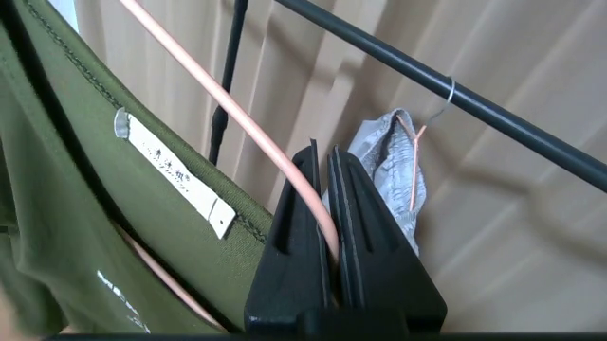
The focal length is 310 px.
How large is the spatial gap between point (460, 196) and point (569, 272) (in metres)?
0.219

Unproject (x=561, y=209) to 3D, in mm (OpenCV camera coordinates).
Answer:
(438, 67, 505)

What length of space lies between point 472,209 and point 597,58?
0.308m

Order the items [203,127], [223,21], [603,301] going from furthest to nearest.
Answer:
1. [203,127]
2. [223,21]
3. [603,301]

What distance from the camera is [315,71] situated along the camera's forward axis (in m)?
0.606

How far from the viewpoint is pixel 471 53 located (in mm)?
504

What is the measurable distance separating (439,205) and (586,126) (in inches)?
10.41

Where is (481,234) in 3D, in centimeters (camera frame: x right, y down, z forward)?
(36.6, 13.2, 61.6)

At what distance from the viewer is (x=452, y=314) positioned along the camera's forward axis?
75.2cm

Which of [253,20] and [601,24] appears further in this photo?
[253,20]

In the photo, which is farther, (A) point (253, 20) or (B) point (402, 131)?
(A) point (253, 20)

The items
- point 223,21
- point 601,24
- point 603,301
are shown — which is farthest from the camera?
point 223,21

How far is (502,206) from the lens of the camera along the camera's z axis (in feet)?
1.857

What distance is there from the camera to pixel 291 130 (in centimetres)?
70.8

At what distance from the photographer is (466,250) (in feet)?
2.144

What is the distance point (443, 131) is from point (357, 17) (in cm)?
26.3

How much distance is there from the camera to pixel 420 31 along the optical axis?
19.95 inches

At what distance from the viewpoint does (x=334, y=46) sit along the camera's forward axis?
22.49 inches

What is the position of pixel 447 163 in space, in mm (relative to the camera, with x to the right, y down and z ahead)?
(271, -12, 567)

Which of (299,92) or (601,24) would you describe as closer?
(601,24)

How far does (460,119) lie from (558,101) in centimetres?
13.3

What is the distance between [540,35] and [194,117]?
932mm

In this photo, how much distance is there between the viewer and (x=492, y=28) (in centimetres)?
47.4
